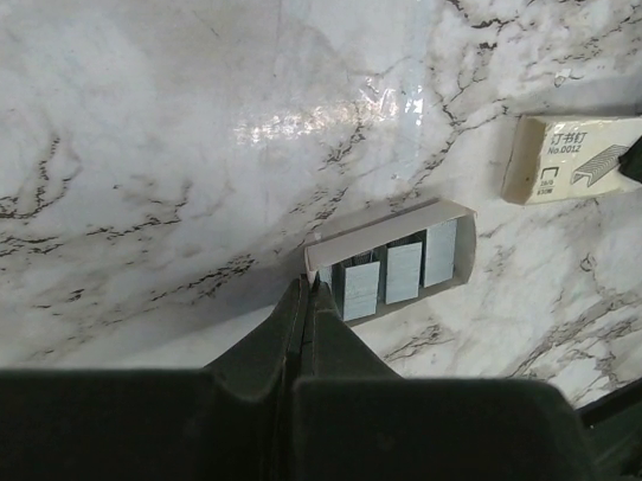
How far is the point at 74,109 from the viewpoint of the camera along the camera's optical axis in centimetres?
10.5

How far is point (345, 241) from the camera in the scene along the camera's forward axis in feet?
0.489

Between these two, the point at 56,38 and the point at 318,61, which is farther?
the point at 318,61

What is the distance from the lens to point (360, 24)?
122mm

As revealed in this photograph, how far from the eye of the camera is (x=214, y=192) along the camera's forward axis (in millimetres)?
128

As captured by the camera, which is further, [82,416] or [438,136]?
[438,136]

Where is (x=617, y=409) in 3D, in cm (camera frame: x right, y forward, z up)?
(20.6, 31.7, -11.7)

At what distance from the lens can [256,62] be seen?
4.56 inches

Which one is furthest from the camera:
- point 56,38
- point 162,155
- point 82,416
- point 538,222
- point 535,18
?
point 538,222

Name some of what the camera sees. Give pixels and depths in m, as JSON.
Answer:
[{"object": "tray", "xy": [374, 226], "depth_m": 0.153}]

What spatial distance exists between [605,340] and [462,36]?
0.218 metres

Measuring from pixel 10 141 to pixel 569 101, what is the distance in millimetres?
174

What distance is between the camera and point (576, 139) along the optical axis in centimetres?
15.3

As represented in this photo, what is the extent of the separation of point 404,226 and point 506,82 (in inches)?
2.30

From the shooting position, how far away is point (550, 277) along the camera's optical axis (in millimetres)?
214

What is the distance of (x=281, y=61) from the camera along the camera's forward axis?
0.118m

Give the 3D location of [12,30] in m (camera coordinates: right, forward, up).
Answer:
(-0.063, 0.094, 0.043)

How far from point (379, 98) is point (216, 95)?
1.87 inches
